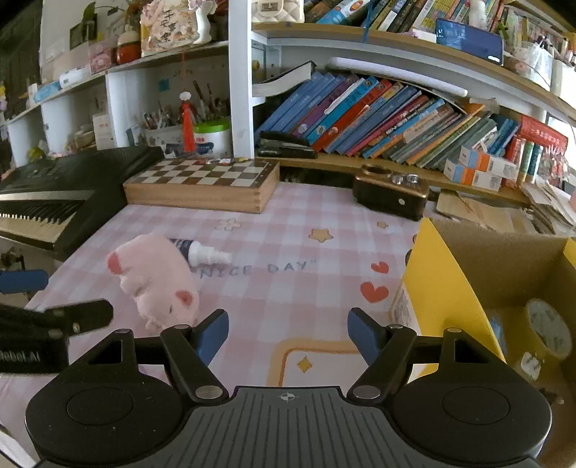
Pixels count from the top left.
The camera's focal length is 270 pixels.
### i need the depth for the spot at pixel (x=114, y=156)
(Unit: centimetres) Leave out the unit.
56.4

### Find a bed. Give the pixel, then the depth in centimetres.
No bed in view

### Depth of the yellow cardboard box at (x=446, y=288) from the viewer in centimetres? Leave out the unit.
16.1

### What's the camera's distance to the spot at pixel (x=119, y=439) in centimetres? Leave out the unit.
3.6

